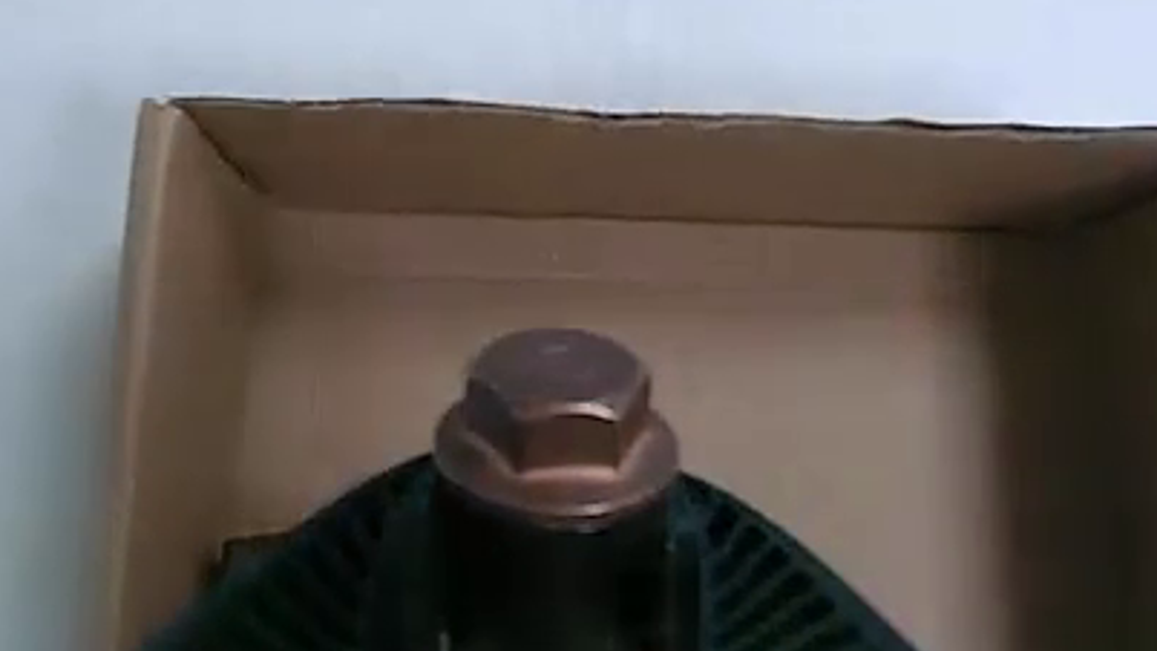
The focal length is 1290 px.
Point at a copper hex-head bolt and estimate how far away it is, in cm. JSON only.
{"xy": [556, 439], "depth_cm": 11.4}
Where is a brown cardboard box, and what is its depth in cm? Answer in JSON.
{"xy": [1005, 361], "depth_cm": 21.3}
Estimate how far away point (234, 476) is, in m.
0.20
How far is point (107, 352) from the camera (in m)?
0.20
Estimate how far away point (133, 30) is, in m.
0.21
